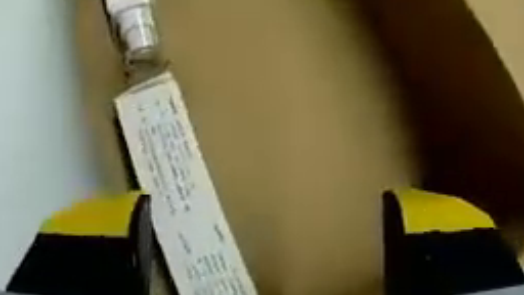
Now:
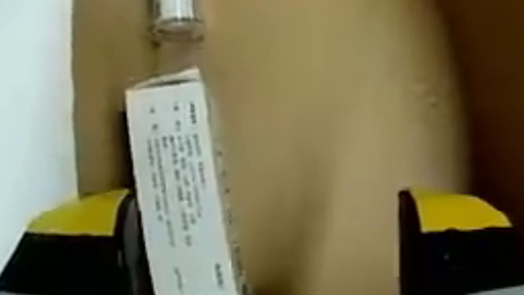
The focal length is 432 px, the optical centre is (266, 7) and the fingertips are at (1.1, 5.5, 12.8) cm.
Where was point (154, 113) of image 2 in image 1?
[142, 110]
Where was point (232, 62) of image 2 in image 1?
[195, 77]
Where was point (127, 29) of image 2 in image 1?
[109, 60]
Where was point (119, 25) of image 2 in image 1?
[106, 54]
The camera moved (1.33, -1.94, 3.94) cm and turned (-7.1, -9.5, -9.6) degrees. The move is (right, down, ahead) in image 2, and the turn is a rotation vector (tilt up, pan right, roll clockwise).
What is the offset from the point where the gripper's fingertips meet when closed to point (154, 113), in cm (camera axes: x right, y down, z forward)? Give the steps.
Same point in image 1: (142, 110)
Lens distortion: small
Corrected for the turn = (142, 110) rotated by (7.1, 9.5, 9.6) degrees = (208, 37)
Shift in y = 37 - 113 = -76 px
Pixels from centre = 37 - 7 = 30 px
Depth = (focal length × move down - pixels from centre × move ahead) / shift = (432 × (-1.94) - 30 × 3.94) / (-76) = (-838.08 - 118.2) / (-76) = -956.28 / (-76) = 12.6 cm
Right of the camera ≈ -3.4 cm
Down from the camera ≈ 3.2 cm
Offset = (right, down, depth) - fingertips = (-3.4, 3.2, 12.6) - (1.1, 5.5, 12.8) = (-4.5, -2.3, -0.2) cm
If I closed now, would that point be between the fingertips? no
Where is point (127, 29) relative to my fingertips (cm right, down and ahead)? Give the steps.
Same point in image 1: (109, 60)
Lens distortion: too large to triangulate
Estimated depth ≈ 16.8 cm
Right of the camera ≈ -5.6 cm
Down from the camera ≈ 0.9 cm
Offset = (right, down, depth) - fingertips = (-5.6, 0.9, 16.8) - (1.1, 5.5, 12.8) = (-6.7, -4.6, 4.0) cm
If I closed now, would that point be between the fingertips? no
